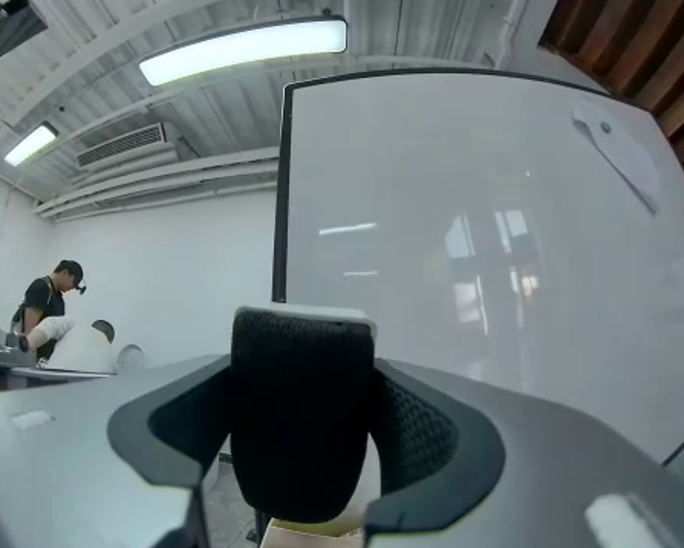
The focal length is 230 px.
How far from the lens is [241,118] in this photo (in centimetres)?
161.1

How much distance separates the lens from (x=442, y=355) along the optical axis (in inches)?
10.87

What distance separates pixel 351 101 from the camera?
37.3 cm

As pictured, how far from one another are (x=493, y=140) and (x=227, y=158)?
1952 millimetres

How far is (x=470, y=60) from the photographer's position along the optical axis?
1.170 m

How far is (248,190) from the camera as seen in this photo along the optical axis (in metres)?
2.174

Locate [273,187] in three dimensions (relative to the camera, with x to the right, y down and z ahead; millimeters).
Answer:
(-693, -885, 2176)

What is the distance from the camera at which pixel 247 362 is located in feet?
0.293

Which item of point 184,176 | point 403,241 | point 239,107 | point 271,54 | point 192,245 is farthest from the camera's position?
point 192,245

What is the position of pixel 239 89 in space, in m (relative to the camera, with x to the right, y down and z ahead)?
(-0.747, -1.415, 1.322)

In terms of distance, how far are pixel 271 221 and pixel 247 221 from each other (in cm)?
26.0

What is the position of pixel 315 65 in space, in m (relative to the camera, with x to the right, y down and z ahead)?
(-0.112, -1.257, 1.066)

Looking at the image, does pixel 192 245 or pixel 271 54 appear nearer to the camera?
pixel 271 54

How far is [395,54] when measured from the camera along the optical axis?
3.836ft

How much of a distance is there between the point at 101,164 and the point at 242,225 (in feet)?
5.868

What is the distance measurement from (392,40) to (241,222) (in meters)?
1.987

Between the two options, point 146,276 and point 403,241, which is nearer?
point 403,241

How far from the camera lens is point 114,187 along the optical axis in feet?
5.794

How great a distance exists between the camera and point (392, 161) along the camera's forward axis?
33.8 cm

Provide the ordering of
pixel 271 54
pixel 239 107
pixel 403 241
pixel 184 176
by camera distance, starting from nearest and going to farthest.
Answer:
pixel 403 241 → pixel 271 54 → pixel 239 107 → pixel 184 176

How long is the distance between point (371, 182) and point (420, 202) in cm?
7.8

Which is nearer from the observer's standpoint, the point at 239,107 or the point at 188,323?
the point at 239,107

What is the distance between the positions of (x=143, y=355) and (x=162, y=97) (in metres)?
2.105
